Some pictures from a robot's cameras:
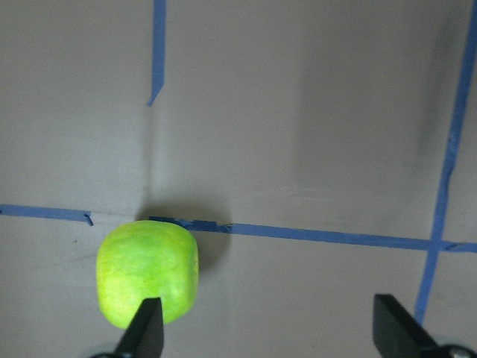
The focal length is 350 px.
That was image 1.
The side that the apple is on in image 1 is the left.
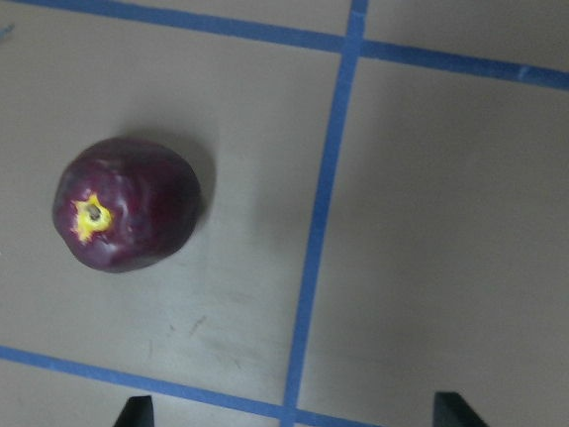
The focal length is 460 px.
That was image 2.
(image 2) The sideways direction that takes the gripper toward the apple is left.
